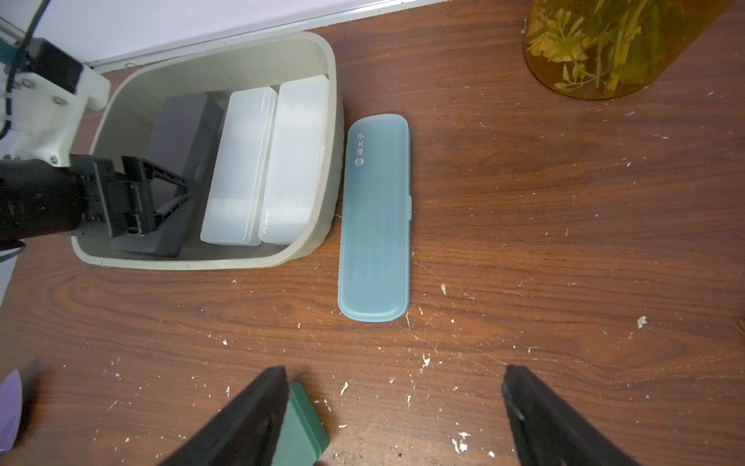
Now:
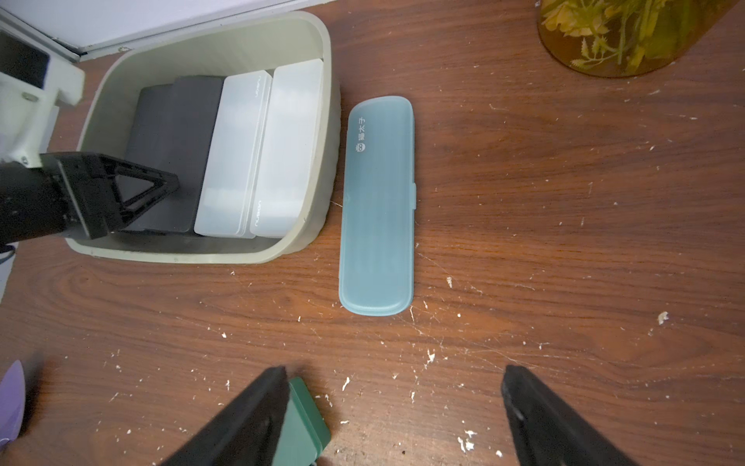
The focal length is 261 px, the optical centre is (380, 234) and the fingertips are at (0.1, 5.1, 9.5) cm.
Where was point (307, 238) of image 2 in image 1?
[315, 243]
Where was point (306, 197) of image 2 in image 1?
[314, 204]
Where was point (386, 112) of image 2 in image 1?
[383, 128]
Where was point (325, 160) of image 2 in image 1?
[332, 169]
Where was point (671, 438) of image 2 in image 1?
[652, 436]
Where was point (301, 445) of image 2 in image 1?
[300, 448]
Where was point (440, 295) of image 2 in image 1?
[434, 302]
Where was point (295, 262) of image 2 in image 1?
[295, 271]
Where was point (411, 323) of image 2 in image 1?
[407, 329]
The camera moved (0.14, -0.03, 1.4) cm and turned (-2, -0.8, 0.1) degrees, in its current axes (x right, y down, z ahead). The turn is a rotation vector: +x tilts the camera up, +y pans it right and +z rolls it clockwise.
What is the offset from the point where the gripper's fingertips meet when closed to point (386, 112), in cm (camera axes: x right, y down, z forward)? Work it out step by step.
Match in image 1: (383, 128)
Lens distortion: small
Corrected for the turn = (383, 128) rotated by (2, 0.8, -0.1) degrees = (387, 117)
Shift in y = 117 − 112 = 5 px, too small to triangulate
Depth ≈ 28.2 cm
Right of the camera ≈ 0.6 cm
Down from the camera ≈ -12.3 cm
Offset = (right, down, depth) − fingertips = (0.6, -12.3, 28.2) − (0.1, 5.1, 9.5) = (0.5, -17.4, 18.7) cm
Between the fingers? no
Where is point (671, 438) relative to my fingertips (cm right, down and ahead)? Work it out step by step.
Match in image 1: (652, 436)
Lens distortion: small
Corrected for the turn = (652, 436) rotated by (2, 0.8, -0.1) degrees = (653, 424)
Shift in x = 653 − 671 = -18 px
Pixels from centre = 653 − 380 = 273 px
Depth = (focal length × move right − pixels from centre × move ahead) / shift = (261 × 0.14 − 273 × 1.4) / (-18) = (36.54 − 382.2) / (-18) = -345.66 / (-18) = 19.2 cm
Right of the camera ≈ 21.5 cm
Down from the camera ≈ 14.1 cm
Offset = (right, down, depth) − fingertips = (21.5, 14.1, 19.2) − (0.1, 5.1, 9.5) = (21.4, 9.0, 9.7) cm
Between the fingers? no
